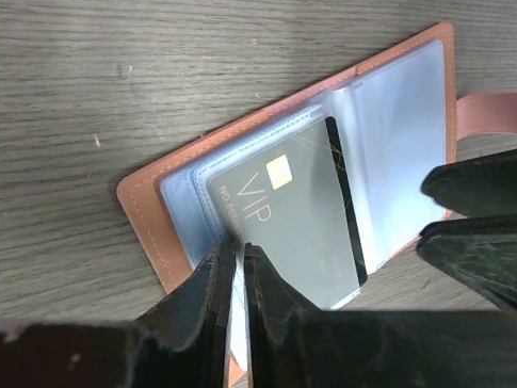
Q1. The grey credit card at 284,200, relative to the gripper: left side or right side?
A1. right

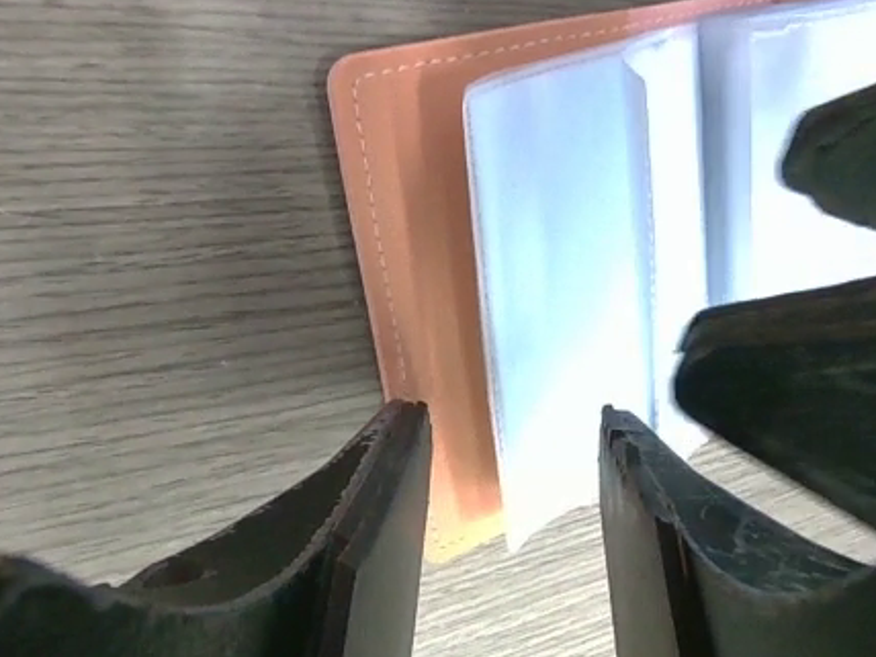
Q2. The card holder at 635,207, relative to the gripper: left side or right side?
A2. right

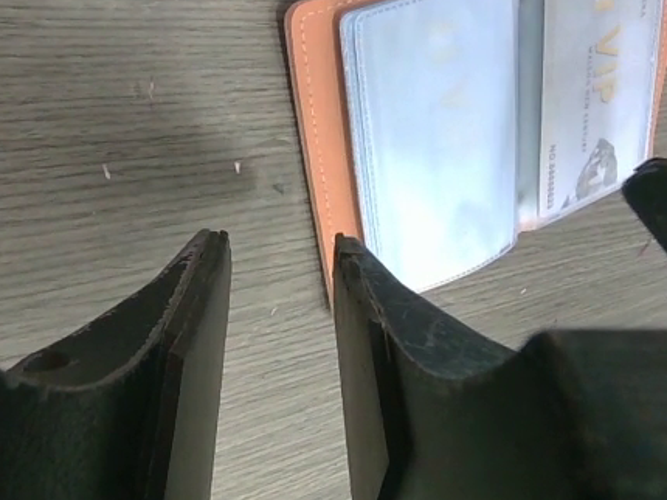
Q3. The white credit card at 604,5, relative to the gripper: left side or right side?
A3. right

